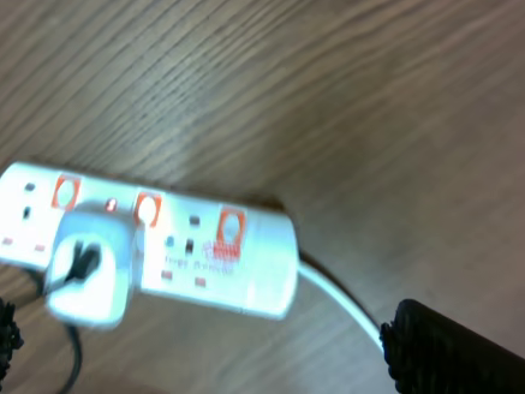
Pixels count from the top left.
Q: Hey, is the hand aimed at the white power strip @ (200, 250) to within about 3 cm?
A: no
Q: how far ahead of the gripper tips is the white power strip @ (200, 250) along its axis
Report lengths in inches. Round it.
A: 5
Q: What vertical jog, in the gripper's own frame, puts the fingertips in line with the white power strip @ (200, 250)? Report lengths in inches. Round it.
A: 3 down
